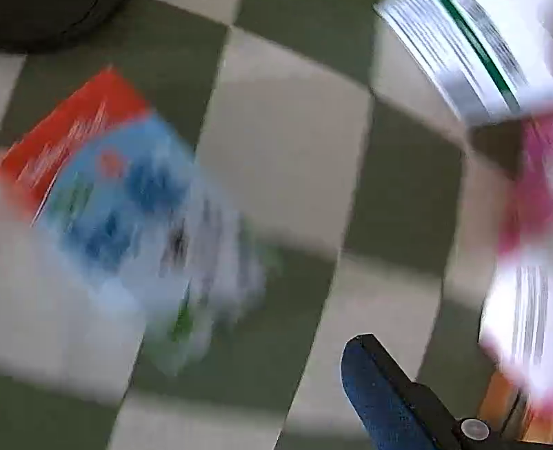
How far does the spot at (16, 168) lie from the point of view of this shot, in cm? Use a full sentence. Along the camera's viewing axis, the spot at (16, 168) is 11.6 cm out.
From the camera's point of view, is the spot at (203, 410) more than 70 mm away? yep
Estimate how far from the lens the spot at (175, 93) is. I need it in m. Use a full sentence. The distance from the camera to the spot at (175, 93) is 0.160 m.
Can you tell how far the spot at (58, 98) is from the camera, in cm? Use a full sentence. The z-distance from the camera to the spot at (58, 98) is 14.0 cm.
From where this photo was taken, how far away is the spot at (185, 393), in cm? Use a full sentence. The spot at (185, 393) lies at roughly 16.7 cm from the camera.
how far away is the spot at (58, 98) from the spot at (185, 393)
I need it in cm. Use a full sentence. The spot at (185, 393) and the spot at (58, 98) sit about 13.0 cm from each other.
